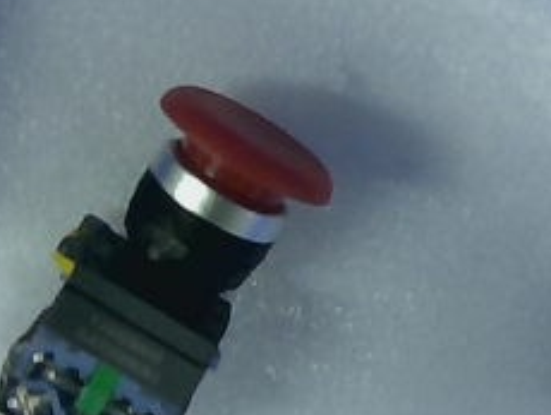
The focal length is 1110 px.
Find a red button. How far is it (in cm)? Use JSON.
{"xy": [233, 149], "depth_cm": 20.5}
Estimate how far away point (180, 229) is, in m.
0.212
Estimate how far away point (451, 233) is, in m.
0.246
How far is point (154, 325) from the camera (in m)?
0.216
